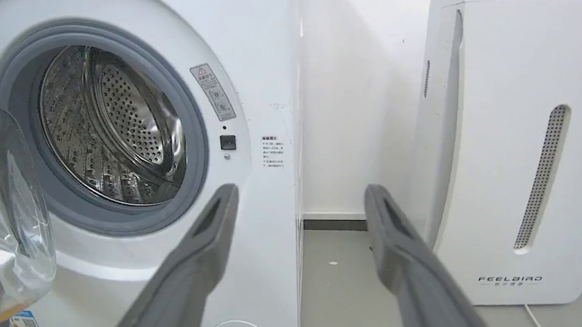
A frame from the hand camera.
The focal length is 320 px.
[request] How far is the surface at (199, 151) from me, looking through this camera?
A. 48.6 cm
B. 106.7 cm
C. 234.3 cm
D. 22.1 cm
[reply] A. 48.6 cm
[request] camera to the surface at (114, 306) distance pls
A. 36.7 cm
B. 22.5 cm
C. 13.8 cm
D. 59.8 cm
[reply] D. 59.8 cm
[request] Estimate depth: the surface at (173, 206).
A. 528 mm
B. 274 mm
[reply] A. 528 mm
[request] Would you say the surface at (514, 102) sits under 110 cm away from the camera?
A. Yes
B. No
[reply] A. Yes
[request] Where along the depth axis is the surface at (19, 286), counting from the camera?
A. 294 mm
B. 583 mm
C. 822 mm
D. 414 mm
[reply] A. 294 mm
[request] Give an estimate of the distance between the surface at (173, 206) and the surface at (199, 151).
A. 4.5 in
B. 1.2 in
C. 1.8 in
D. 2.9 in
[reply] A. 4.5 in
